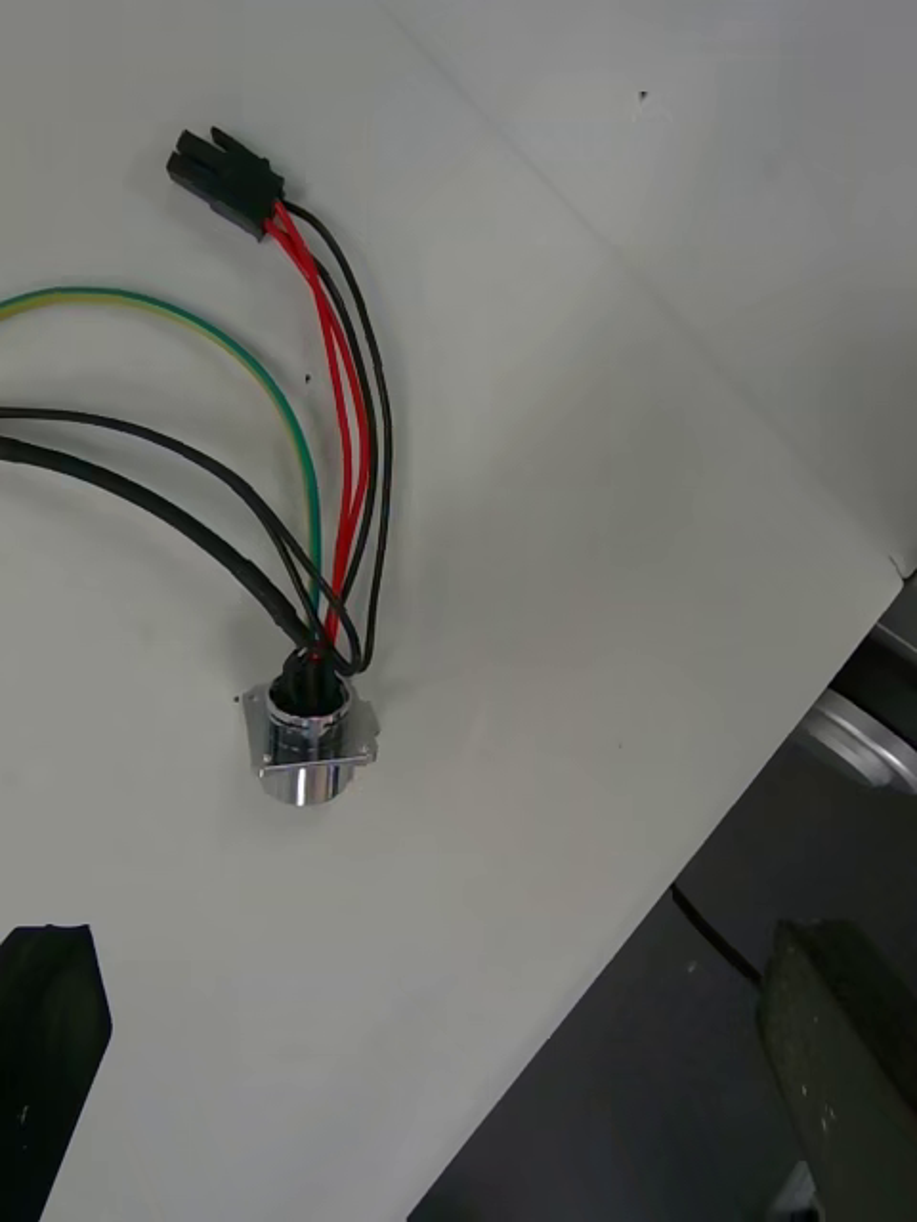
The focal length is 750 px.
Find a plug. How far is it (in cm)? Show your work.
Location: (226, 180)
Edge pixels: (210, 204), (246, 148)
Apparent size = sqrt((246 - 210)**2 + (204 - 148)**2) = 67 px
Real size ~ 1.5 cm
Depth = focal length * real size / apparent size = 750 * 1.5 / 67 = 16.8 cm
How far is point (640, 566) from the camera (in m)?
0.23
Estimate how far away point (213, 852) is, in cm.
20.9
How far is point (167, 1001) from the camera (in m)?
0.21
